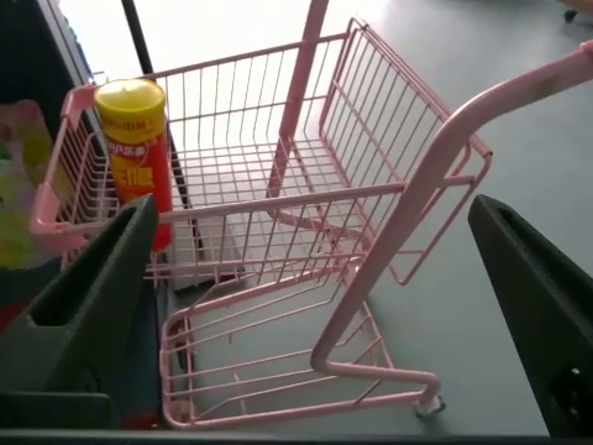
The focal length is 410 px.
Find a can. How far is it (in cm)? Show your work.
Pixel: (129, 99)
Endpoints: (107, 148), (166, 144)
Apparent span = sqrt((166 - 107)**2 + (148 - 144)**2) = 59 px
True span ~ 6.0 cm
Depth = focal length * true span / apparent span = 410 * 6.0 / 59 = 41.7 cm
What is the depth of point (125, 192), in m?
0.457
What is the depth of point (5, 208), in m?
0.576
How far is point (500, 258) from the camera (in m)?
0.102
